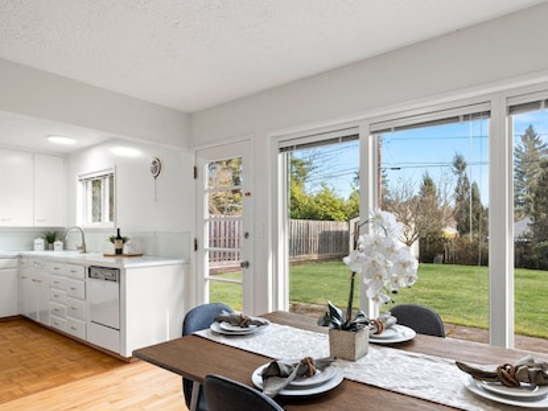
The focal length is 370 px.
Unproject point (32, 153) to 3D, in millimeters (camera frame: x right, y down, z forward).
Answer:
(-3304, -682, 5833)

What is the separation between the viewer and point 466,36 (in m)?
2.18

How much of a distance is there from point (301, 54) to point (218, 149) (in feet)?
4.72

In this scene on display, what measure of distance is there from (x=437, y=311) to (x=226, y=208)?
2202mm

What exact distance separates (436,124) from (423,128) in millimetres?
94

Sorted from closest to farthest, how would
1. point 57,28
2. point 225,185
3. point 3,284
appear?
point 57,28 → point 225,185 → point 3,284

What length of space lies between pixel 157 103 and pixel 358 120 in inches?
82.6

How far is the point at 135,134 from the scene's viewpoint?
3.75 m

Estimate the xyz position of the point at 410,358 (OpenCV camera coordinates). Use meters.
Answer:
(0.51, 0.58, 1.29)

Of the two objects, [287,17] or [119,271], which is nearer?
[287,17]

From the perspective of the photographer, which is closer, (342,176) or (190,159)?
(342,176)

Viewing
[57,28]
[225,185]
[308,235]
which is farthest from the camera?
[225,185]

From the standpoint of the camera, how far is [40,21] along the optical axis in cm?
249

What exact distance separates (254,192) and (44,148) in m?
3.80

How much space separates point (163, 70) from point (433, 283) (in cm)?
257

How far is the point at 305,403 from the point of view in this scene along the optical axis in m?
0.99

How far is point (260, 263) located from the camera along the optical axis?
3.32 meters

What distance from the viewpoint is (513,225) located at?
201 cm

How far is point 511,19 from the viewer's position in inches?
79.1

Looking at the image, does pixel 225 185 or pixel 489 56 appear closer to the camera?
pixel 489 56

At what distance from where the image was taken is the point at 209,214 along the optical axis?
12.8 ft

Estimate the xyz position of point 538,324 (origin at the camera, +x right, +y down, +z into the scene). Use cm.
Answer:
(153, 69, 190)

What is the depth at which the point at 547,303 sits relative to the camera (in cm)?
188
